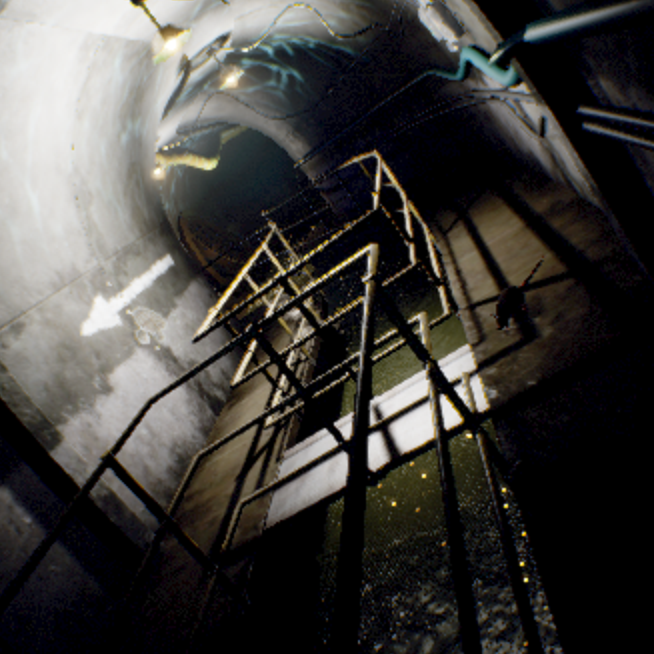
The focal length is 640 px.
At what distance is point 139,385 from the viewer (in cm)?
664

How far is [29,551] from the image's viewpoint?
4363mm

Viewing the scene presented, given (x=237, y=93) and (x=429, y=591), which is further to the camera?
(x=237, y=93)

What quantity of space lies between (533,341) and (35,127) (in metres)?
4.70

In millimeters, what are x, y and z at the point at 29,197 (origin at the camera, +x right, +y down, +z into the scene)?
(-2773, -1191, 5920)

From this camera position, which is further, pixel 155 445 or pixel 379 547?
pixel 155 445

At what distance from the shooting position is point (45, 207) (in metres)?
6.21

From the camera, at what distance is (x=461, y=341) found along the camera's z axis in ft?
25.2

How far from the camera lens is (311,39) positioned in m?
10.7

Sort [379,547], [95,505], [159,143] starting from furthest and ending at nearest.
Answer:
1. [159,143]
2. [379,547]
3. [95,505]

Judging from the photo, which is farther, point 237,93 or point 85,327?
point 237,93

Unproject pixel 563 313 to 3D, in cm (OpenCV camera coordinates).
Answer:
(158, -8, 439)

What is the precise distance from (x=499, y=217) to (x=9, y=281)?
16.6ft

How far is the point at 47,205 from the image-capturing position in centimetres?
625

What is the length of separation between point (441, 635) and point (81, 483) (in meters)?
2.88

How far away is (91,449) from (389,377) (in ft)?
12.9

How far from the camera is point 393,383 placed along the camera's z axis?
25.9 feet

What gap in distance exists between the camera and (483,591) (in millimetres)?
4098

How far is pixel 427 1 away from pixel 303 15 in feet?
15.1

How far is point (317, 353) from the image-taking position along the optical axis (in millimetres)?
7660

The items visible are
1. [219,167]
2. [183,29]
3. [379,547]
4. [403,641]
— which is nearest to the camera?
[403,641]

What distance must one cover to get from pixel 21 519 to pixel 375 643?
2665 mm

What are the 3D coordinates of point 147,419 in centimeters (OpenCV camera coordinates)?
(-185, 96, 644)
